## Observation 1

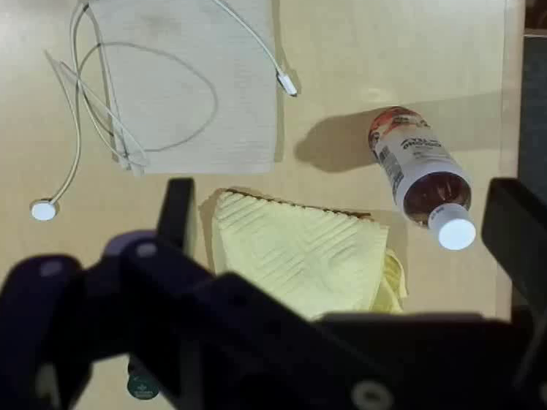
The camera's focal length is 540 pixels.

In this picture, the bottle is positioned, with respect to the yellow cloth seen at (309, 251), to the right.
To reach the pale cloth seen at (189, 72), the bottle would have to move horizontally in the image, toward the left.
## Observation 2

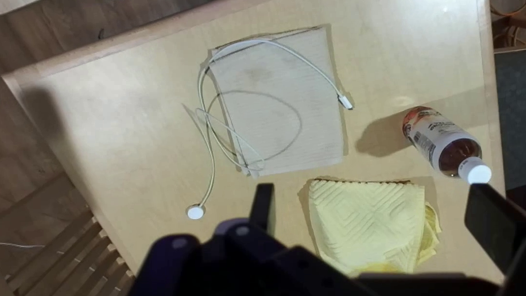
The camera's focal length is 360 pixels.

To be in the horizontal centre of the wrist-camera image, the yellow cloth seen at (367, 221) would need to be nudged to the left.
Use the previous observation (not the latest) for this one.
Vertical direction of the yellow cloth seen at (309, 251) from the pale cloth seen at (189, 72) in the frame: down
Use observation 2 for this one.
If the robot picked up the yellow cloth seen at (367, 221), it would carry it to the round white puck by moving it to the left in the frame.
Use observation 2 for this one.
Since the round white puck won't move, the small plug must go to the left in the image to meet it.
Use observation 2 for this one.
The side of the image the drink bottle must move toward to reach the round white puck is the left.
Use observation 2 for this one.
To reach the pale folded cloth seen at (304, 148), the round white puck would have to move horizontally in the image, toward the right.
